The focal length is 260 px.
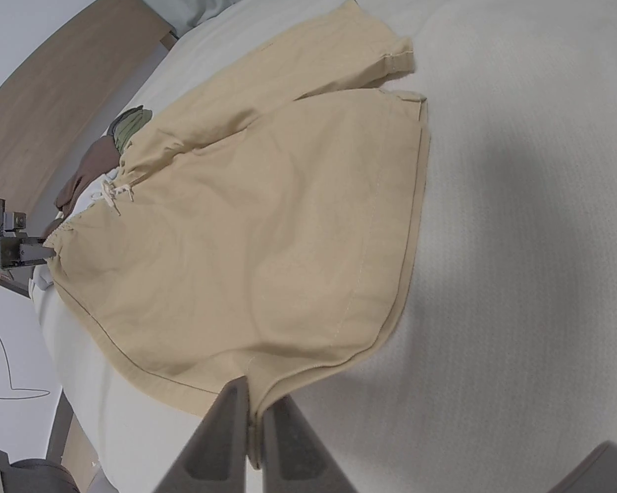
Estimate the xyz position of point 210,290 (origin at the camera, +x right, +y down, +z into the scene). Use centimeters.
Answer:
(-6.1, 2.8, 15.3)

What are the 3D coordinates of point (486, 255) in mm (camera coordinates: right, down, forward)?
(84, 4, 112)

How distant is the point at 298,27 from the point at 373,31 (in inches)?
5.51

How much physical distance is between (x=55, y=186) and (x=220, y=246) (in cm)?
102.8

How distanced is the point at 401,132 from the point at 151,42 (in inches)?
58.14

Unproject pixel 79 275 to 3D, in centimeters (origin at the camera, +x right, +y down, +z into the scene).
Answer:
(-27.2, 3.6, 23.1)

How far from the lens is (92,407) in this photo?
17.4 cm

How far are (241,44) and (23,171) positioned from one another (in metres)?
0.899

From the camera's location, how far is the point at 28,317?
582 millimetres

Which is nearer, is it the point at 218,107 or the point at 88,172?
the point at 218,107

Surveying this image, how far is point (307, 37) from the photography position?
0.263m

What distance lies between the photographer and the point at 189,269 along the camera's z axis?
170mm

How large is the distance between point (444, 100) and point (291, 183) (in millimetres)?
118

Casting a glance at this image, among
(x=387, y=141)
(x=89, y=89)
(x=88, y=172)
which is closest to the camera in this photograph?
(x=387, y=141)

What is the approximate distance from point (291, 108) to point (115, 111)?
1.153 metres

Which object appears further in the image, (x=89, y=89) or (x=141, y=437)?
(x=89, y=89)

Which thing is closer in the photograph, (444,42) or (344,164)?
(344,164)

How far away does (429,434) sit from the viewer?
3.58 inches

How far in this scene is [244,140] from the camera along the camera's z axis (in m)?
0.195

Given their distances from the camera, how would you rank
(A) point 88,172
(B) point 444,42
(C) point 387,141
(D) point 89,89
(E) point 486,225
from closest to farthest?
1. (E) point 486,225
2. (C) point 387,141
3. (B) point 444,42
4. (A) point 88,172
5. (D) point 89,89

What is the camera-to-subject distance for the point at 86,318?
187 mm

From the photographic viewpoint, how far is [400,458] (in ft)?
0.295

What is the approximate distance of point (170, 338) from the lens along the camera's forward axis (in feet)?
0.484
